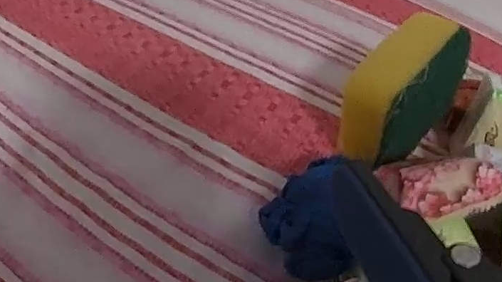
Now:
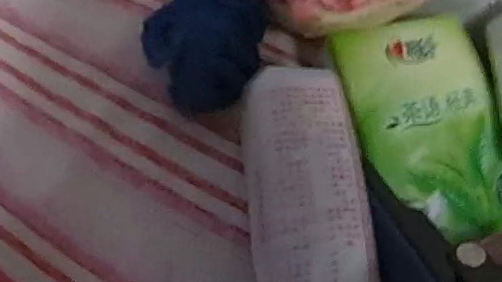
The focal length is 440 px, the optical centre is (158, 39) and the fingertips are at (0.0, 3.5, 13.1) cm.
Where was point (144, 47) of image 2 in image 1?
[265, 238]
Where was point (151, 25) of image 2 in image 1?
[266, 213]
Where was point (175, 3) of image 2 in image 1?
[288, 195]
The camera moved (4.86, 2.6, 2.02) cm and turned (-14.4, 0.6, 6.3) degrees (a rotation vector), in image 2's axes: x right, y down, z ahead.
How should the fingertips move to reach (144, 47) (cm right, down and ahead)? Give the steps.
Same point in image 1: (265, 238)
Lens distortion: too large to triangulate
Depth ~ 13.9 cm
Right of the camera = (x - centre x) * depth / focal length = (144 - 158) * 13.9 / 440 = -0.4 cm
Down from the camera = (y - centre y) * depth / focal length = (47 - 39) * 13.9 / 440 = 0.3 cm
Offset = (right, down, depth) - fingertips = (-0.4, 0.3, 13.9) - (0.0, 3.5, 13.1) = (-0.4, -3.2, 0.8) cm
Between the fingers? no
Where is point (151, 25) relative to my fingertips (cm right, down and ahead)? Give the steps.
Same point in image 1: (266, 213)
Lens distortion: too large to triangulate
Depth ~ 14.1 cm
Right of the camera = (x - centre x) * depth / focal length = (151 - 158) * 14.1 / 440 = -0.2 cm
Down from the camera = (y - centre y) * depth / focal length = (25 - 39) * 14.1 / 440 = -0.4 cm
Offset = (right, down, depth) - fingertips = (-0.2, -0.4, 14.1) - (0.0, 3.5, 13.1) = (-0.2, -3.9, 1.0) cm
Between the fingers? no
